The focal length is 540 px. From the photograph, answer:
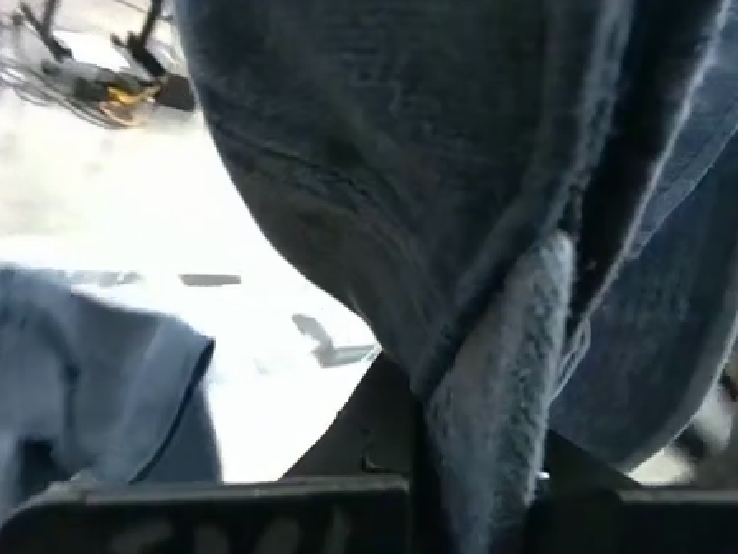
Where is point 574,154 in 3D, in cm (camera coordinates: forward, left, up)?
(6.5, -2.5, 1.5)

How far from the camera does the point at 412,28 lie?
0.071 meters

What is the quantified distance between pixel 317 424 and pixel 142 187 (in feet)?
7.797

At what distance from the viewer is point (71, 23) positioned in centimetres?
334.2

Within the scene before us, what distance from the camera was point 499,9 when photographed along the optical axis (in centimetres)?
6.5

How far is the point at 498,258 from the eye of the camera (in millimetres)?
68

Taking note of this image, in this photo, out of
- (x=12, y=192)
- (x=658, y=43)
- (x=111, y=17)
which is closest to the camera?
(x=658, y=43)

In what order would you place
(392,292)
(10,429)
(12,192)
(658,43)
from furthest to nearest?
(12,192)
(10,429)
(392,292)
(658,43)

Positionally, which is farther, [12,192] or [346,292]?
[12,192]

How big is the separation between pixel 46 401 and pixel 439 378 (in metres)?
0.301

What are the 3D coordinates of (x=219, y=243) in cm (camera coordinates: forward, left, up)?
(260.9, 72.4, 16.3)

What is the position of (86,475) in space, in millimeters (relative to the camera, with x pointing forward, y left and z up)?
(301, 159, -112)

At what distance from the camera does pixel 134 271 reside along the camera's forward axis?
82.06 inches

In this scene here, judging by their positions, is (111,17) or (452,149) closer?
(452,149)

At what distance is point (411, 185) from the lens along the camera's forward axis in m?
0.078

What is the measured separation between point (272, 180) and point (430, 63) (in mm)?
34

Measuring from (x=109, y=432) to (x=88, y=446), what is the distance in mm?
13

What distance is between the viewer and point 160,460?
31.6 centimetres

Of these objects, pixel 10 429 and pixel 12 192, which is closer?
pixel 10 429

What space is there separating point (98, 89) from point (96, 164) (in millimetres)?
801

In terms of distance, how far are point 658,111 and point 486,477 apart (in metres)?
0.050

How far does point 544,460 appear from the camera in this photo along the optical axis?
0.063m

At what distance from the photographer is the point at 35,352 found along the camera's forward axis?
0.307 metres
